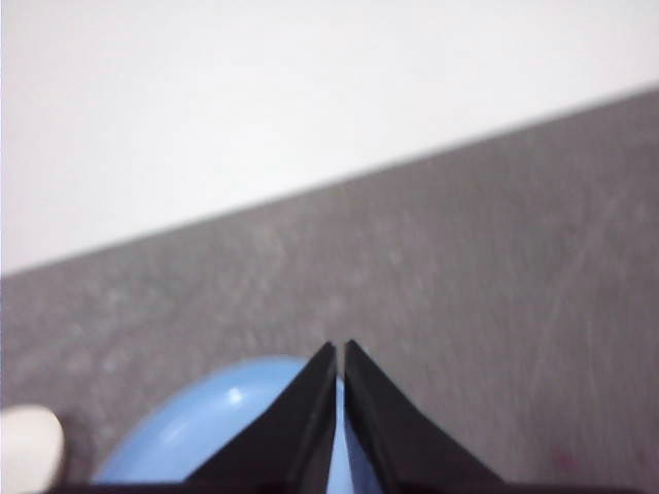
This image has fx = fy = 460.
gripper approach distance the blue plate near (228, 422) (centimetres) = 17.8
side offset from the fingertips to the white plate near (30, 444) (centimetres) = left: 26.7
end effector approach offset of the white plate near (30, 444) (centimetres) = 20.9
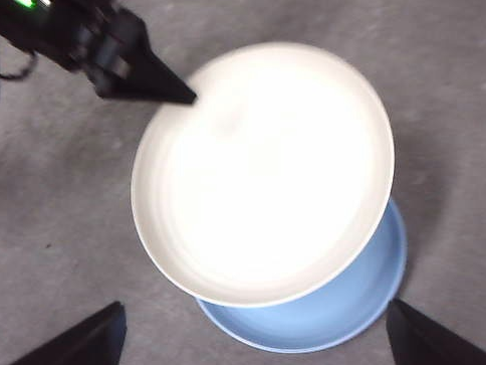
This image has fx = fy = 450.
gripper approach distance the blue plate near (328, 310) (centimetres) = 23.1
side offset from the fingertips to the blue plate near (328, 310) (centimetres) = right: 6.3
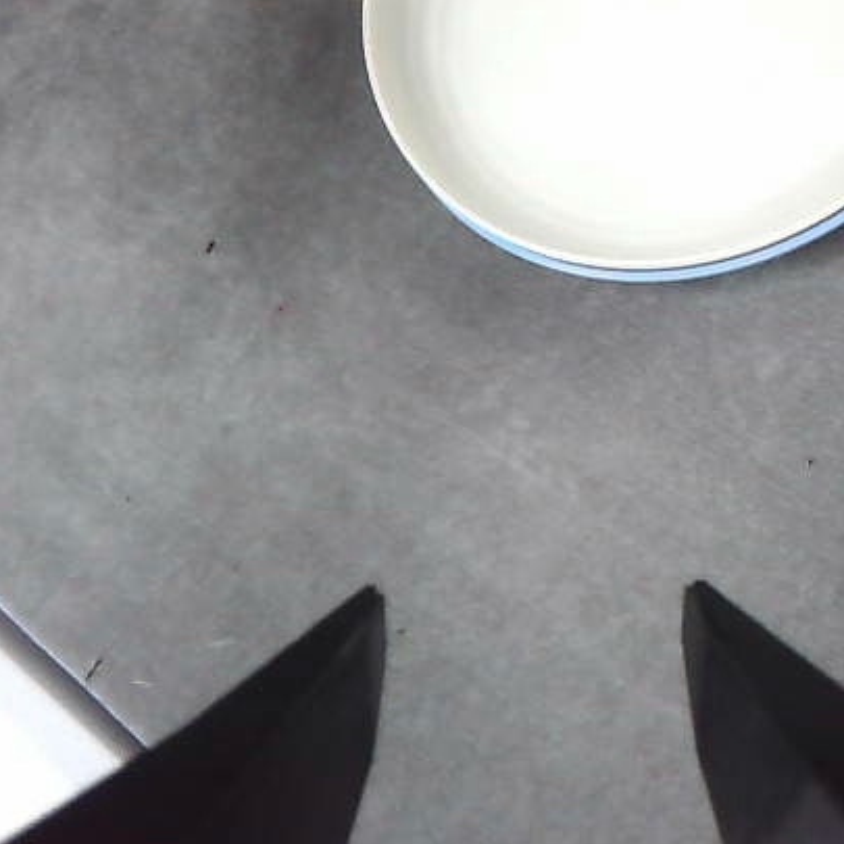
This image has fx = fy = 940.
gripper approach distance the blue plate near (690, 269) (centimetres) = 17.8
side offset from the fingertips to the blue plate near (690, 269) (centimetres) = right: 4.9
